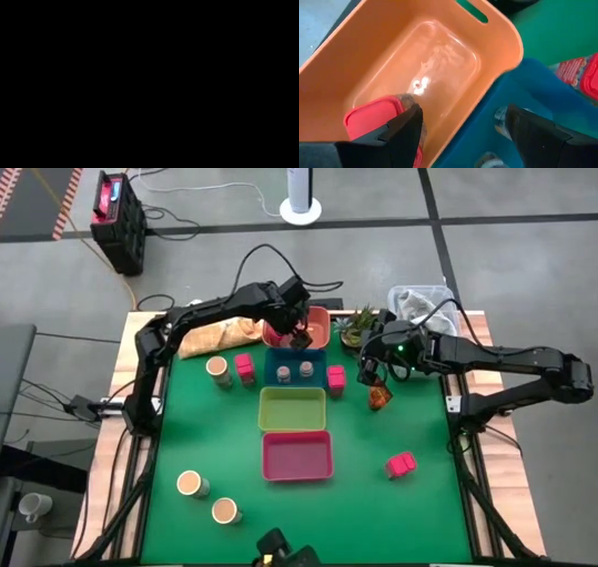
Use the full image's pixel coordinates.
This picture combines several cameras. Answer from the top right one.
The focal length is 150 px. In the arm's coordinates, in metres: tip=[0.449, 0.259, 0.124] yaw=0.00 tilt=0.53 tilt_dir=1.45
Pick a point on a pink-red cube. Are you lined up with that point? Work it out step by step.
Pink-red cube: pixel (373, 116)
Spot straight below the gripper: (453, 112)
Gap right in the image ≈ -0.066 m
Gap up in the image ≈ -0.004 m
Image right, in the arm's axes = (cos(yaw), sin(yaw)) = (cos(0.00), sin(0.00)) = (1.000, 0.000)
Image up, in the arm's axes = (-sin(yaw), cos(yaw)) = (0.000, 1.000)
Move = gap right × image right + gap up × image up = -0.066 × (1.000, 0.000) + (-0.004) × (0.000, 1.000) = (-0.066, -0.004) m
New position = tip + move = (0.449, 0.259) + (-0.066, -0.004) = (0.383, 0.255) m
Length of the move = √((-0.066)² + (-0.004)²) = 0.066 m
Lined up (within 0.02 m)? 0.066 ≥ 0.02, so no
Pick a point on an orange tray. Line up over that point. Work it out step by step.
Orange tray: pixel (495, 42)
Spot straight below the gripper: (453, 112)
Gap right in the image ≈ 0.046 m
Gap up in the image ≈ 0.079 m
Image right, in the arm's axes = (cos(yaw), sin(yaw)) = (cos(0.00), sin(0.00)) = (1.000, 0.000)
Image up, in the arm's axes = (-sin(yaw), cos(yaw)) = (0.000, 1.000)
Move = gap right × image right + gap up × image up = 0.046 × (1.000, 0.000) + 0.079 × (0.000, 1.000) = (0.046, 0.079) m
New position = tip + move = (0.449, 0.259) + (0.046, 0.079) = (0.495, 0.338) m
Length of the move = √(0.046² + 0.079²) = 0.091 m
Lined up before the move (within 0.02 m)? 0.091 ≥ 0.02, so no
